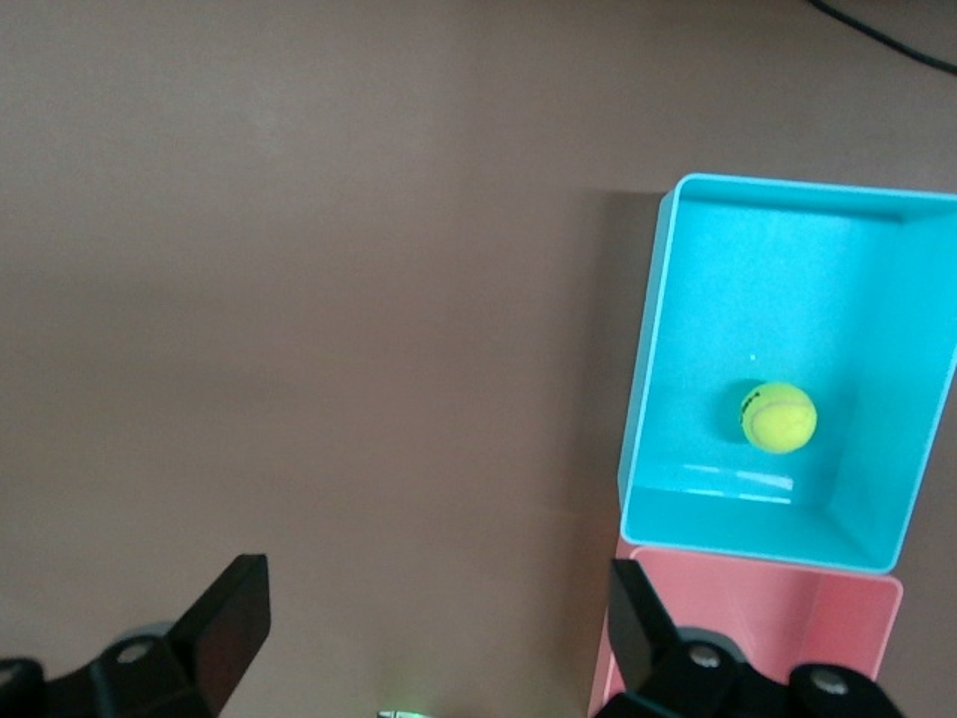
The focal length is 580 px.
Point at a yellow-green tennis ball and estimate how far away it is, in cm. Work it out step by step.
Pixel: (778, 418)
Edges: (779, 383), (779, 453)
Apparent size = 453 - 383 = 70 px
Actual size: about 6.6 cm
Distance = focal length * actual size / apparent size = 580 * 6.6 / 70 = 54.7 cm
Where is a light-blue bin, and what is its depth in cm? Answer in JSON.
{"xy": [646, 361], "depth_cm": 50.7}
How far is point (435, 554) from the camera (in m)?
0.649
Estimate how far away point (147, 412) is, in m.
0.640
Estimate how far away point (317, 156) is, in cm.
56.2
